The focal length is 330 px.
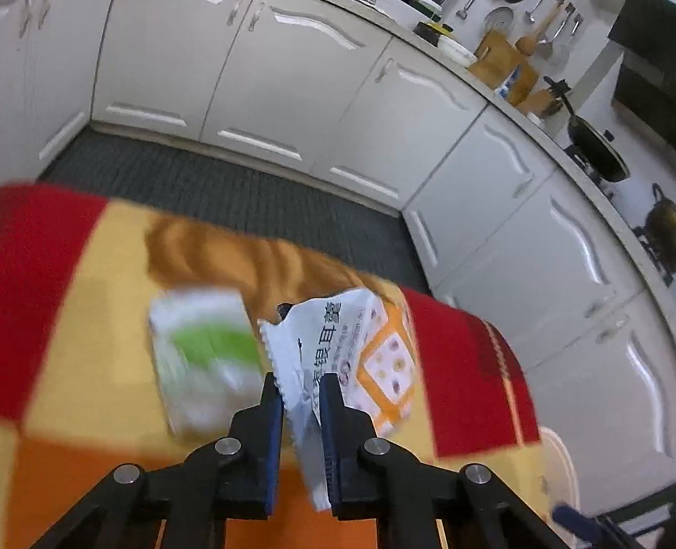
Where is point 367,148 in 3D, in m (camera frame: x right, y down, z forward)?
(0.124, -0.490, 1.228)

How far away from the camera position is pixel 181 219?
227 mm

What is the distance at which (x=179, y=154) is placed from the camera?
1.07 m

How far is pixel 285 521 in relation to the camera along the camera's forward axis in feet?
0.44

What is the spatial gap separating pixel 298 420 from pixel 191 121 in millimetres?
1212

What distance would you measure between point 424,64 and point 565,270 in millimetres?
802

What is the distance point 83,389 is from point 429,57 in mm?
1245

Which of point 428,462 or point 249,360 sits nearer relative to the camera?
point 249,360

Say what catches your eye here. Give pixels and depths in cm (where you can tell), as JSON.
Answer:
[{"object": "white-and-orange snack wrapper", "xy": [358, 352]}, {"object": "blurred green-and-white packet", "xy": [208, 357], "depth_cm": 14.6}]

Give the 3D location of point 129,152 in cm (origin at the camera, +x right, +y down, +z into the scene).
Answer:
(-72.3, -45.7, 95.1)

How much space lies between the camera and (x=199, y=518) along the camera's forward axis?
4.7 cm

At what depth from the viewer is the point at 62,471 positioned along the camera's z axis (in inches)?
3.64

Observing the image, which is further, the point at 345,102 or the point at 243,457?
the point at 345,102

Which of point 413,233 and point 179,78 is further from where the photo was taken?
point 413,233

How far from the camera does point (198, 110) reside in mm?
997

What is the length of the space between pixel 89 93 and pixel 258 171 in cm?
74.0

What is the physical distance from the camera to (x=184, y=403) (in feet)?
0.43

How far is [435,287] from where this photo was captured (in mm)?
1193
